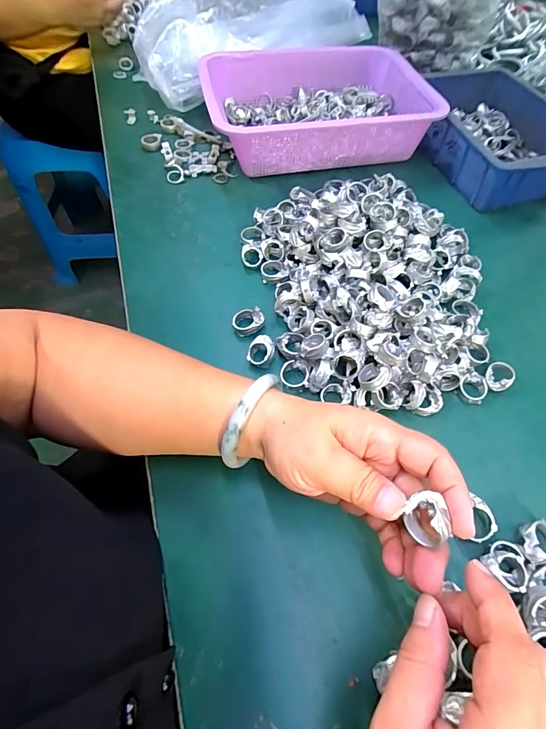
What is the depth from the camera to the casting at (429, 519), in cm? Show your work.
Edge pixels: (426, 490), (426, 548)
True size across the view ≈ 3.0 cm
Size in pixels = 548 - 490 = 58 px
Focal length ≈ 380 px
Depth = focal length × true size / size in pixels = 380 × 3.0 / 58 = 19.7 cm
